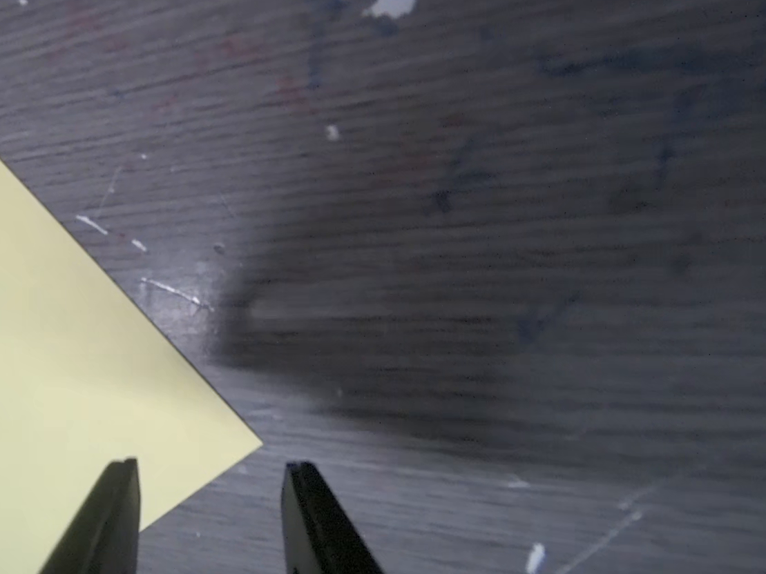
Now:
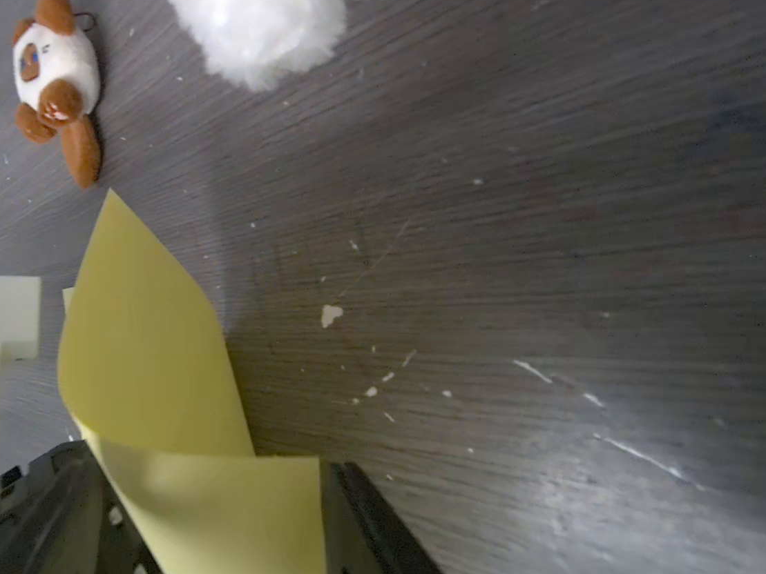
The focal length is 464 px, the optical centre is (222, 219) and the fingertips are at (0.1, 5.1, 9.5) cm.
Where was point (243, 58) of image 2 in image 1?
out of view
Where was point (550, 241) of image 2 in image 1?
[95, 77]
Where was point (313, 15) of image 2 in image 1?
out of view
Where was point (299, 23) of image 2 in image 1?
out of view
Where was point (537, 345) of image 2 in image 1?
[94, 197]
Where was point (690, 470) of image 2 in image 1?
[204, 296]
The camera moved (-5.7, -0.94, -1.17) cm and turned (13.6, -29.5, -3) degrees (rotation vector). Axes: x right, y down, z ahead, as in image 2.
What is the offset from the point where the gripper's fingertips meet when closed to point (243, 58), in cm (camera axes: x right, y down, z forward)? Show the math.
In image 1: out of view, so can't triangulate
Depth by eye ≈ 12.3 cm
Right of the camera ≈ 0.6 cm
Down from the camera ≈ -4.0 cm
Offset = (right, down, depth) - fingertips = (0.6, -4.0, 12.3) - (0.1, 5.1, 9.5) = (0.5, -9.1, 2.8) cm
Between the fingers? no
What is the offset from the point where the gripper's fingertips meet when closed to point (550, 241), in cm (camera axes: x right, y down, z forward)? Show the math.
In image 1: (95, 77)
Lens distortion: small
Without the rotation = (95, 77) rotated by (-13.6, 29.5, 3) degrees = (345, 194)
Disparity in x = 345 - 550 = -205 px
Pixels from centre = 345 - 222 = 123 px
Depth = (focal length * move right - pixels from centre * move ahead) / disparity = (464 * (-5.7) - 123 * (-1.17)) / (-205) = (-2644.8 - (-143.91)) / (-205) = -2500.89 / (-205) = 12.2 cm
Right of the camera = (x - centre x) * depth / focal length = (550 - 222) * 12.2 / 464 = 8.6 cm
Down from the camera = (y - centre y) * depth / focal length = (241 - 219) * 12.2 / 464 = 0.6 cm
Offset = (right, down, depth) - fingertips = (8.6, 0.6, 12.2) - (0.1, 5.1, 9.5) = (8.5, -4.5, 2.7) cm
Between the fingers? no
